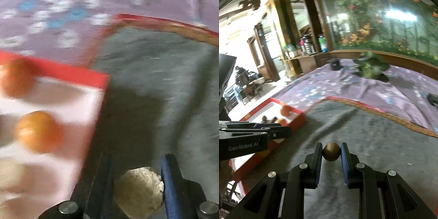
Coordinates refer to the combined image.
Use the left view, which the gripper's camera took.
- Tell me the depth offset from the red-rimmed tray at (x=76, y=75) to the purple floral cloth at (x=60, y=2). Measure in centimeters.
- Around 9.0 cm.
- How far from the camera would you say point (x=174, y=200) is (centimeters)?
- Around 8.6 cm.
- the depth at point (x=216, y=131) (centimeters)?
- Around 20.7 cm.
